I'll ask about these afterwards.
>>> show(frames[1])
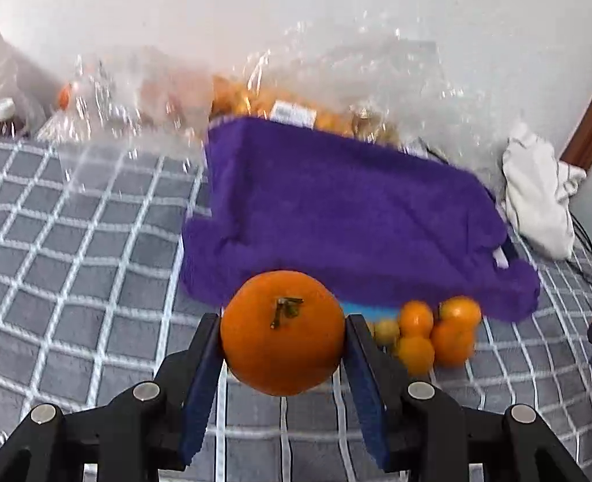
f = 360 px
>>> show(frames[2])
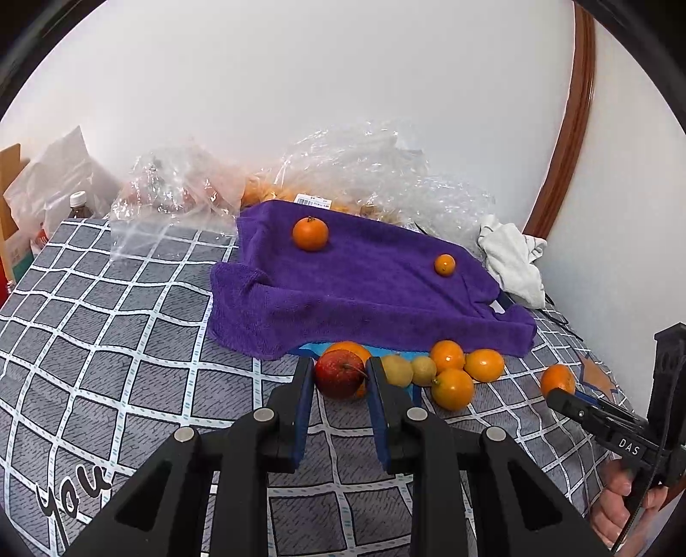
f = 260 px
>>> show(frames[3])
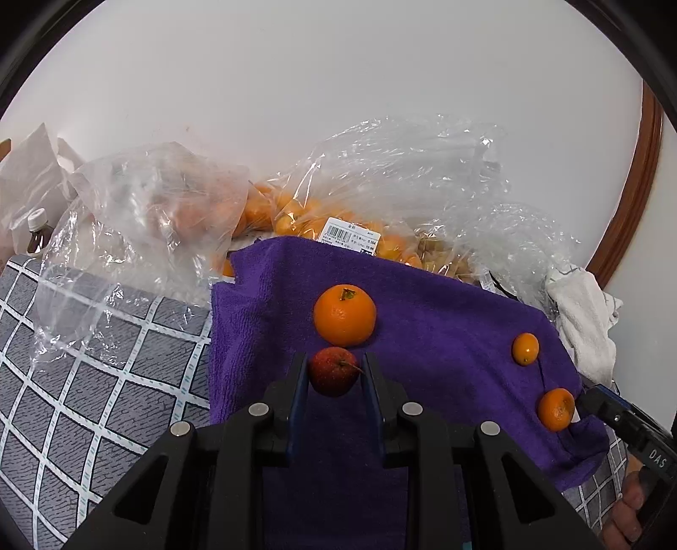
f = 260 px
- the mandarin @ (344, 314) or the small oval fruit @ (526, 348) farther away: The small oval fruit.
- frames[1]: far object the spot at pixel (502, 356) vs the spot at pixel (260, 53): The spot at pixel (260, 53).
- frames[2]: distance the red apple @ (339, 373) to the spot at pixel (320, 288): 15.0 centimetres.
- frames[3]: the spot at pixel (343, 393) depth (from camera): 11.5 centimetres.
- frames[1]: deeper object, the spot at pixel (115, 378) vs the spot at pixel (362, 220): The spot at pixel (362, 220).
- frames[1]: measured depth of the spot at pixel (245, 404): 21.0 centimetres.
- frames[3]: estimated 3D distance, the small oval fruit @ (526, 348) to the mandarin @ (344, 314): 19.6 centimetres.
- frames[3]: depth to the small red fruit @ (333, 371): 11.1 centimetres.
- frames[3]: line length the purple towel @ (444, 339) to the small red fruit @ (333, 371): 14.3 centimetres.
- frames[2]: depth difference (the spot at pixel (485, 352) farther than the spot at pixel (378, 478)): 9.0 centimetres.
